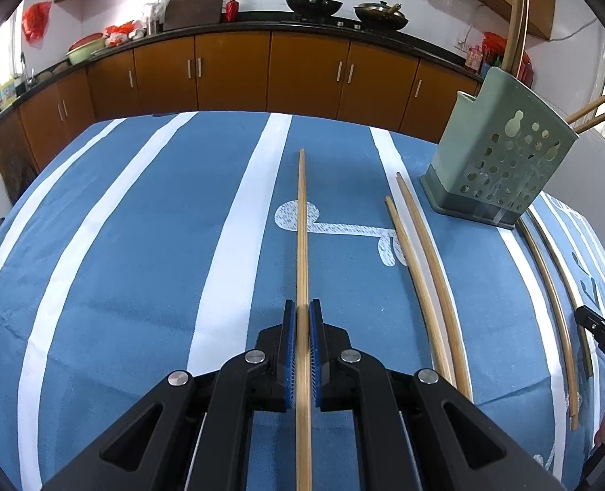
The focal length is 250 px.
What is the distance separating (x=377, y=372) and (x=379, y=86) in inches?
53.95

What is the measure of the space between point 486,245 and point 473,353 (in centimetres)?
11.5

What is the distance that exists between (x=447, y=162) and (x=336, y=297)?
15.9 cm

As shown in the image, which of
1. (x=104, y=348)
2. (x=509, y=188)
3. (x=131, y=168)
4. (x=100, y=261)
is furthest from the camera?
(x=131, y=168)

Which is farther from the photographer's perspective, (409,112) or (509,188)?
(409,112)

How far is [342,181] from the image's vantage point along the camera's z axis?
0.21 metres

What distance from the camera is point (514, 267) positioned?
6.85 inches

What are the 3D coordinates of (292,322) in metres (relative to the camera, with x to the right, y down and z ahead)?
(-0.004, 0.032, 0.102)

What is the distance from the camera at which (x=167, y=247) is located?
0.15m

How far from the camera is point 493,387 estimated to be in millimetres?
104

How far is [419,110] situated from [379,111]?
9.57 inches

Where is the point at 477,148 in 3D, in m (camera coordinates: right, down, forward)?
(0.138, -0.076, 0.150)

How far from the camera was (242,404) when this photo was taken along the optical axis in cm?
5.4

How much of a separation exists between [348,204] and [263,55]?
1.17m

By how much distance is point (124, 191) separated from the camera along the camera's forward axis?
0.575 ft

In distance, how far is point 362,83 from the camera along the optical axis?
1.05m

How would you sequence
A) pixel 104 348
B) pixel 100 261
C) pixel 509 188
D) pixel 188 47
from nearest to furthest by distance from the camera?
pixel 104 348, pixel 100 261, pixel 509 188, pixel 188 47

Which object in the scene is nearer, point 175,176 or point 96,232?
point 96,232

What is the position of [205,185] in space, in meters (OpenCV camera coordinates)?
(-0.079, -0.049, 0.188)

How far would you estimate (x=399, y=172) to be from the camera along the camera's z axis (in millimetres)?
234

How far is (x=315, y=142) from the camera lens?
252mm

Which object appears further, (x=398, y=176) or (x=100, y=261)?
(x=398, y=176)

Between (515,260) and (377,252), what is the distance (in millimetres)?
164
